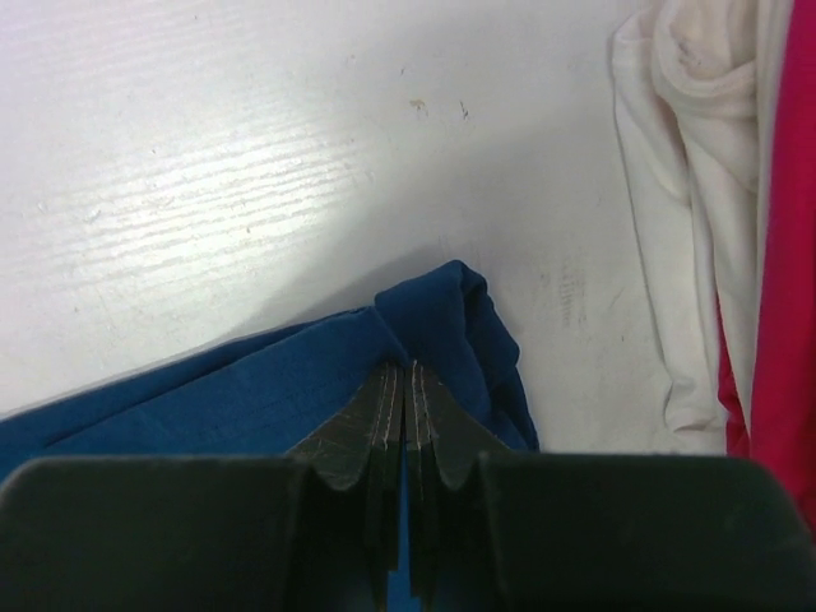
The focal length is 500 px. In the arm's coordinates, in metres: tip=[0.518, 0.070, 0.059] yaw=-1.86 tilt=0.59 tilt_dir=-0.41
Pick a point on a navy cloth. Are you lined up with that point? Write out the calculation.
Navy cloth: at (440, 319)
Where the gripper would land: (392, 349)
Error right in the picture ≈ 0.016 m
Error up in the picture ≈ 0.009 m
Picture right, in the arm's axes = (cos(yaw), sin(yaw)) = (cos(-1.86), sin(-1.86)) = (-0.285, -0.958)
Picture up, in the arm's axes = (-sin(yaw), cos(yaw)) = (0.958, -0.285)
Move = error right × picture right + error up × picture up = 0.016 × (-0.285, -0.958) + 0.009 × (0.958, -0.285) = (0.004, -0.018) m
Goal = tip + move = (0.518, 0.070) + (0.004, -0.018) = (0.522, 0.052) m
Length of the move = √(0.004² + (-0.018)²) = 0.018 m
Lined up (within 0.02 m)? 0.018 < 0.02, so yes
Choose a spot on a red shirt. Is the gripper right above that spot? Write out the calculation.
Red shirt: at (780, 255)
Where the gripper would land: (392, 349)
Error right in the picture ≈ 0.113 m
Error up in the picture ≈ 0.034 m
Picture right, in the arm's axes = (cos(yaw), sin(yaw)) = (cos(-1.86), sin(-1.86)) = (-0.285, -0.958)
Picture up, in the arm's axes = (-sin(yaw), cos(yaw)) = (0.958, -0.285)
Move = error right × picture right + error up × picture up = 0.113 × (-0.285, -0.958) + 0.034 × (0.958, -0.285) = (0.000, -0.118) m
Goal = tip + move = (0.518, 0.070) + (0.000, -0.118) = (0.518, -0.048) m
Length of the move = √(0.000² + (-0.118)²) = 0.118 m
Lined up (within 0.02 m)? 0.118 ≥ 0.02, so no
